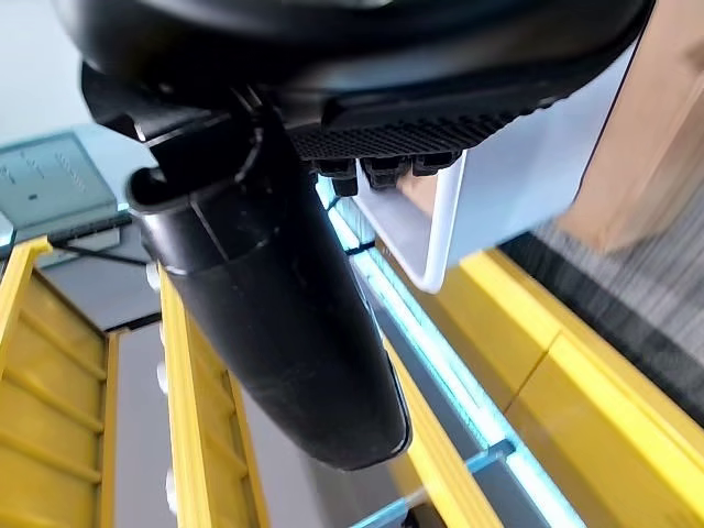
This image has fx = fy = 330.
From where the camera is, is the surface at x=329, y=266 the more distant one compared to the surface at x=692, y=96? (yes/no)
No.
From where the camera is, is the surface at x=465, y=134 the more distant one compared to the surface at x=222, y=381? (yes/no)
No.
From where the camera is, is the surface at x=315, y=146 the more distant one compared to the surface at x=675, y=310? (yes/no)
No.
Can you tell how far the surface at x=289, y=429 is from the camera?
85 millimetres.
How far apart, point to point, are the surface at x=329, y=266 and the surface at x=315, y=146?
29 millimetres.
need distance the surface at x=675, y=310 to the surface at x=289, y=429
872 millimetres.
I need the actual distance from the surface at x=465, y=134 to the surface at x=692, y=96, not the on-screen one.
558 millimetres.
